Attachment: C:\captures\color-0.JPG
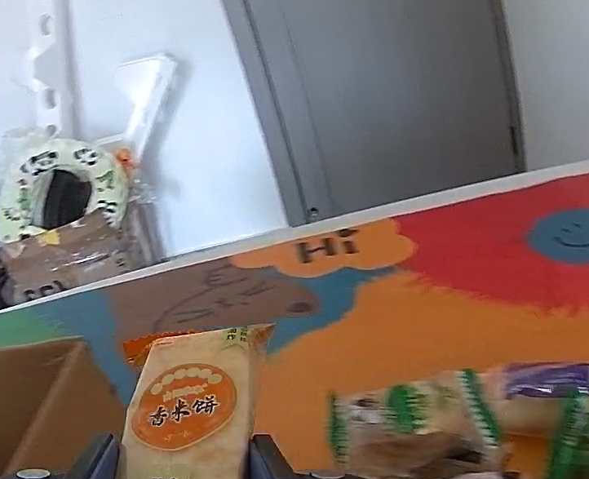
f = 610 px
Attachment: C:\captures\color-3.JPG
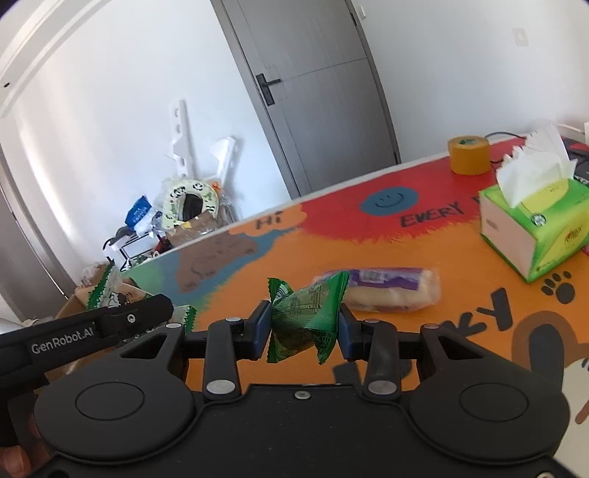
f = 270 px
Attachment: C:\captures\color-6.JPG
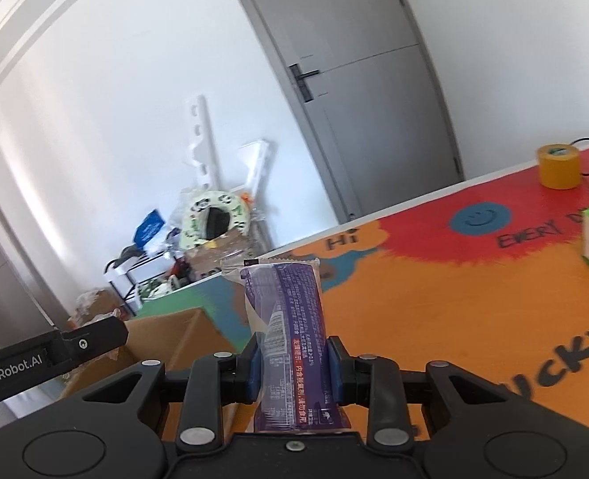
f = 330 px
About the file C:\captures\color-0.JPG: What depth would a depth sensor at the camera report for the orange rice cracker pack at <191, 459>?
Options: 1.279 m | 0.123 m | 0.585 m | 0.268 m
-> 0.123 m
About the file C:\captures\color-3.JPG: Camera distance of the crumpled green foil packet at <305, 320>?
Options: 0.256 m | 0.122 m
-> 0.122 m
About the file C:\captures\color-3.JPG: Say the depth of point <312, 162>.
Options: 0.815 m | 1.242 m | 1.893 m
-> 1.893 m
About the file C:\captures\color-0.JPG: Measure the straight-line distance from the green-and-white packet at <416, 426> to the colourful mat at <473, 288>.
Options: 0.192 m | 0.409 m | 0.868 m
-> 0.192 m
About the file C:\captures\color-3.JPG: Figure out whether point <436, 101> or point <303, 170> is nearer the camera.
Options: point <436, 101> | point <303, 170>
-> point <436, 101>
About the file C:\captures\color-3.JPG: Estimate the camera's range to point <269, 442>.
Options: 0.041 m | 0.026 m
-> 0.041 m
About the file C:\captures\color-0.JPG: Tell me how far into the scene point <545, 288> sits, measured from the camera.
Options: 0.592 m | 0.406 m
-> 0.406 m
